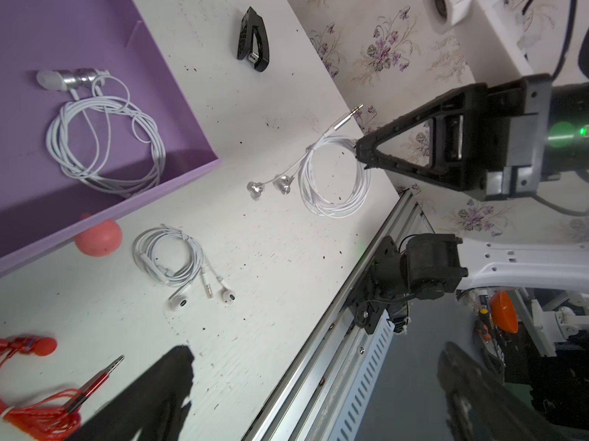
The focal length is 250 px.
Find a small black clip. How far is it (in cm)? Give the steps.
Pixel: (253, 40)
Edge pixels: (239, 37), (267, 41)
Size in the image = √((267 - 239)² + (41 - 37)²) = 28 px
True size ≈ 4.7 cm
Distance = focal length × true size / size in the image = 250 × 4.7 / 28 = 42.0 cm
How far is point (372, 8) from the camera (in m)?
0.59
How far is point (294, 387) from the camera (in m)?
0.32
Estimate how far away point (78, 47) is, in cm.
19.2
